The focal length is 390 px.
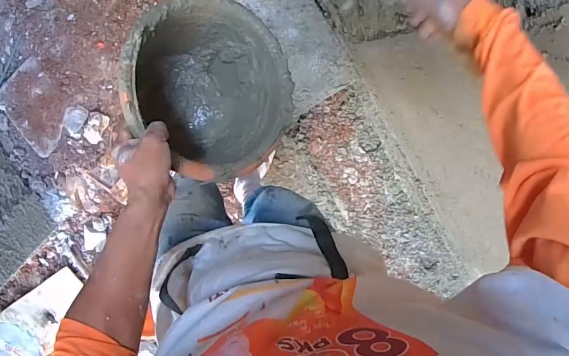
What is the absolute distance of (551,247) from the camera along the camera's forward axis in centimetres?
25.6

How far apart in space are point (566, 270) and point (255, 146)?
0.417 m

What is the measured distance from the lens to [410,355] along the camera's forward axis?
0.227 meters

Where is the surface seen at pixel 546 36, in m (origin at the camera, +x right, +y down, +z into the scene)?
(0.341, -0.181, 0.404)

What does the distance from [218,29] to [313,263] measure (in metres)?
0.364

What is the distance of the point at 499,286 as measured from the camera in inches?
10.34

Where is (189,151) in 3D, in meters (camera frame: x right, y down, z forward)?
(-0.153, -0.040, 0.618)

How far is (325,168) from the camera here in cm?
130.6

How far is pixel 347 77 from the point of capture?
1199mm

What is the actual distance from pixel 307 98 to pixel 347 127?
0.547 ft

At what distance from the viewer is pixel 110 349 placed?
321 mm

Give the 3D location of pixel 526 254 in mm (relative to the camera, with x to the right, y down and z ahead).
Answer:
(211, 74, 295)

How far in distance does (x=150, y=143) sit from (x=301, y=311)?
231 millimetres

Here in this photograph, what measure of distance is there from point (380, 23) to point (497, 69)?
53.8 cm

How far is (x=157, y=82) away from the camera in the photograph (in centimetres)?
58.2

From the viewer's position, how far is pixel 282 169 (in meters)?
1.302

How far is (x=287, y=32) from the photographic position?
116.0cm

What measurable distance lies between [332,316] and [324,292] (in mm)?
27
